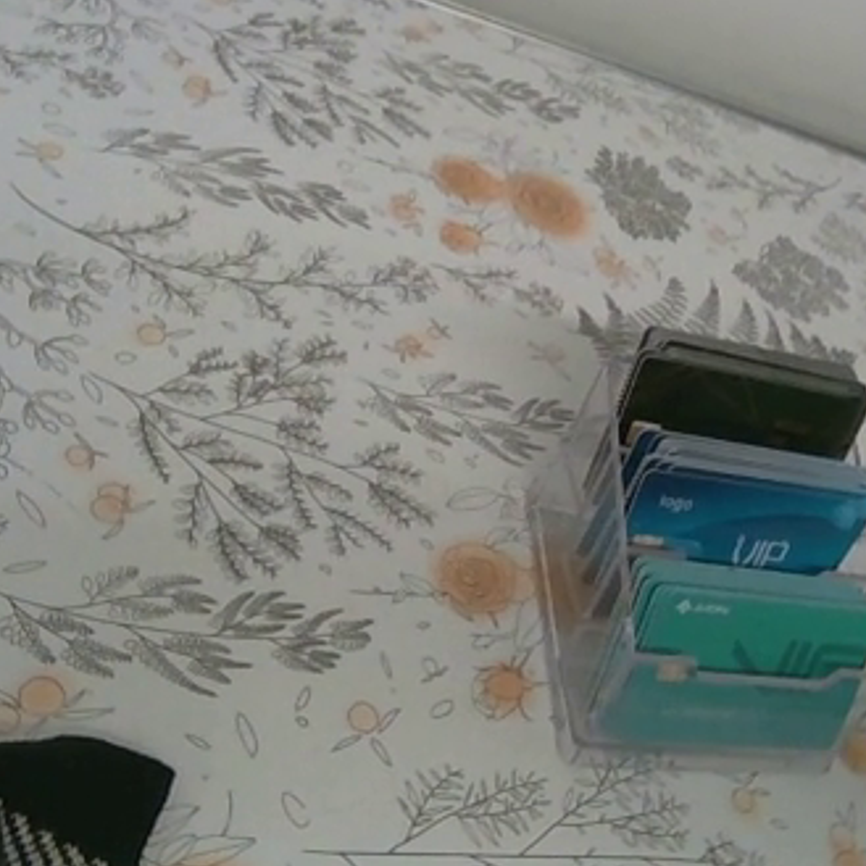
Suppose the striped black-and-white sock located at [38, 822] and the blue card located at [748, 519] trade spots. Would the striped black-and-white sock located at [38, 822] then be the one farther right in the image?
=> yes
Were the wrist camera rolled upside down about its lens axis, would the striped black-and-white sock located at [38, 822] show up to the left or right of the blue card located at [748, 519]?
=> right
If the photo is rotated 90 degrees clockwise, which ends up farther left: the striped black-and-white sock located at [38, 822] or the blue card located at [748, 519]?
=> the striped black-and-white sock
